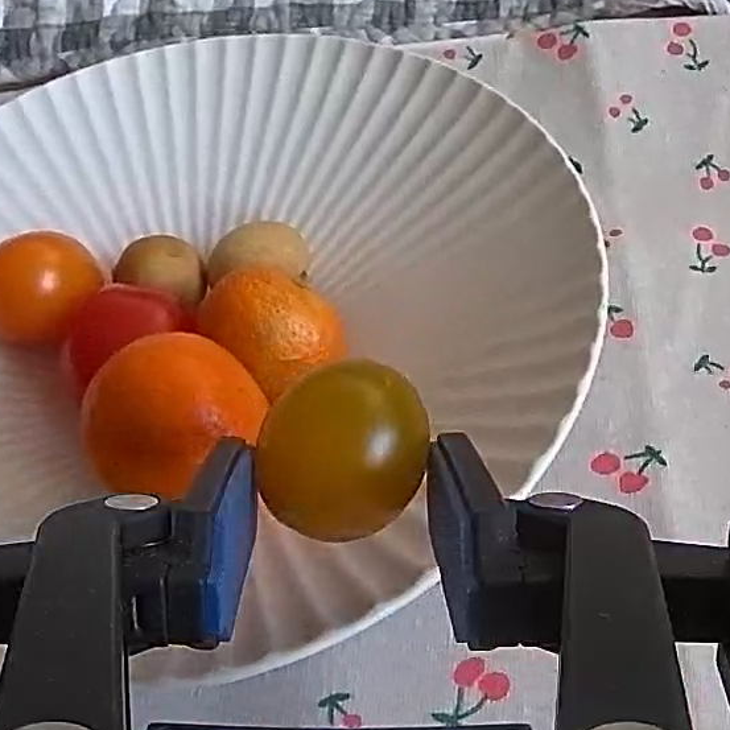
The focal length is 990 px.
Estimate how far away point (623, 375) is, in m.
0.249
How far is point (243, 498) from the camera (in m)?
0.121
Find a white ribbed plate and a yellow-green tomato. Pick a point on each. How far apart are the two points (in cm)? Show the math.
White ribbed plate: at (454, 235), depth ≈ 26.0 cm
Yellow-green tomato: at (343, 444), depth ≈ 13.4 cm
Offset in the image plane ≈ 4.0 cm
Depth offset = 26.0 − 13.4 = 12.6 cm
Total distance = √(offset in the image plane² + depth offset²) = √(4.0² + 12.6²) = 13.2 cm
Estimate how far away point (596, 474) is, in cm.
22.9
